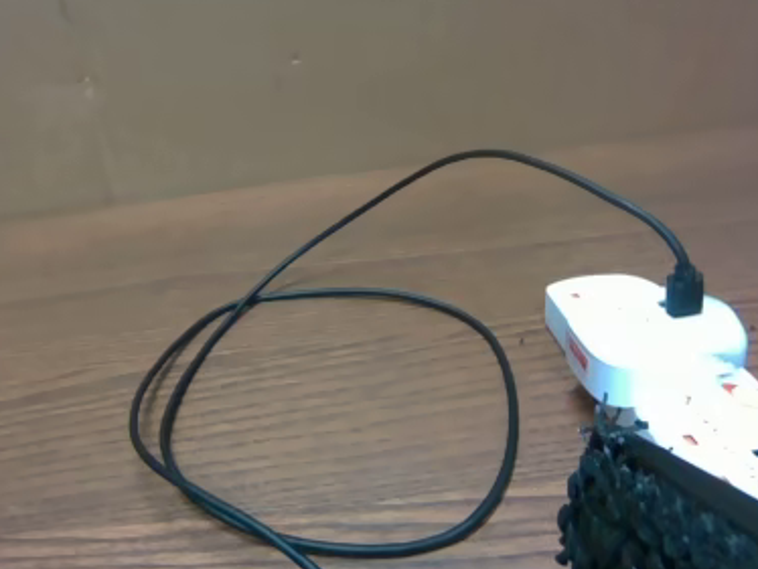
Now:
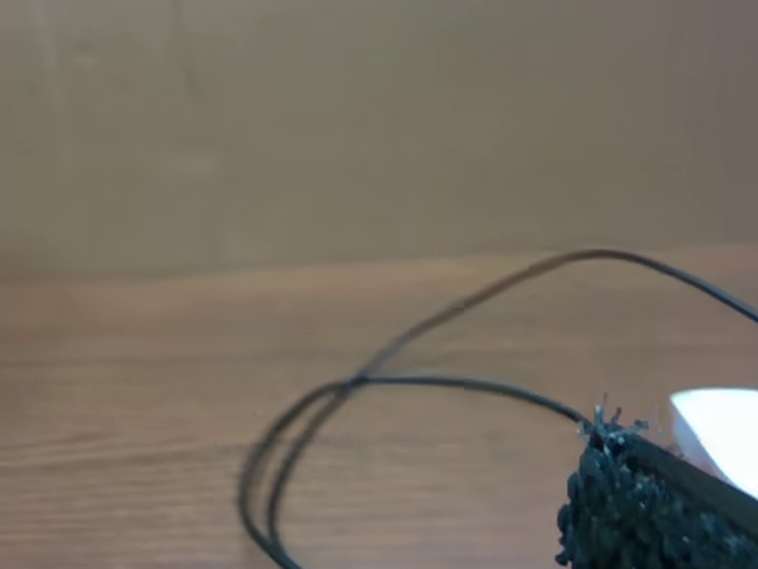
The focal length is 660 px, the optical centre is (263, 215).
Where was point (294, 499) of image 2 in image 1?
[188, 419]
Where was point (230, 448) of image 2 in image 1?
[123, 378]
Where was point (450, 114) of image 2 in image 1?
[331, 27]
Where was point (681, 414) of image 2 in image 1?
[555, 303]
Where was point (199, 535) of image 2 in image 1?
[93, 466]
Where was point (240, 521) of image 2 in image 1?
[133, 447]
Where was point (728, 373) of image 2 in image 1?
[593, 260]
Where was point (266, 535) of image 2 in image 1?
[160, 458]
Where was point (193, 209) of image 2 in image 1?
[73, 141]
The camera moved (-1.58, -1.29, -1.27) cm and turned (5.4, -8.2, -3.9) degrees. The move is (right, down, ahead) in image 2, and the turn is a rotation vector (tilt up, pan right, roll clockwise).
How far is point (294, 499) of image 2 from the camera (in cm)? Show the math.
Same point in image 1: (188, 419)
Lens distortion: small
Corrected for the turn = (188, 419) rotated by (-5.4, 8.2, 3.9) degrees = (266, 485)
Disparity in x = 266 - 294 = -28 px
Pixels from centre = 266 - 263 = 3 px
Depth = (focal length · move right - pixels from centre · move ahead) / disparity = (660 · (-1.58) - 3 · (-1.27)) / (-28) = (-1042.8 - (-3.81)) / (-28) = -1038.99 / (-28) = 37.1 cm
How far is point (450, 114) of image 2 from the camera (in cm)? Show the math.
Same point in image 1: (331, 27)
Lens distortion: small
Corrected for the turn = (331, 27) rotated by (-5.4, 8.2, 3.9) degrees = (437, 97)
Disparity in y = 97 - 114 = -17 px
Pixels from centre = 97 - 215 = -118 px
Depth = (focal length · move down - pixels from centre · move ahead) / disparity = (660 · (-1.29) - (-118) · (-1.27)) / (-17) = (-851.4 - 149.86) / (-17) = -1001.26 / (-17) = 58.9 cm
